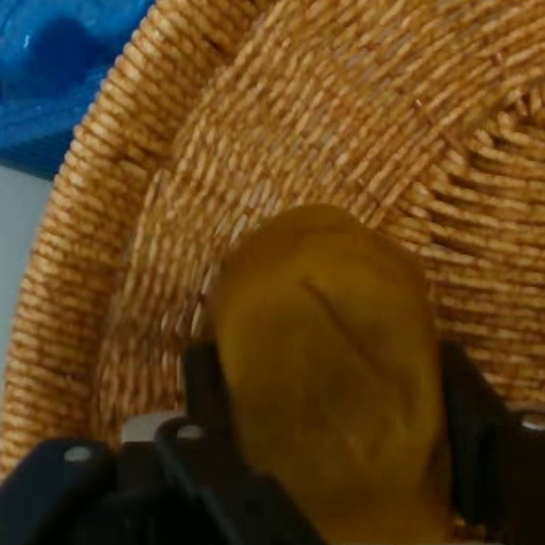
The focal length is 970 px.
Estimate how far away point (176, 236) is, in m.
0.22
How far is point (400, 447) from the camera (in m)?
0.17
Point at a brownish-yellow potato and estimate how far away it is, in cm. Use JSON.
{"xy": [320, 308], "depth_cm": 17.5}
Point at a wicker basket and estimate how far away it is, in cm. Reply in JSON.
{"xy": [449, 68], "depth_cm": 22.5}
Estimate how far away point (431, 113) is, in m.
0.23
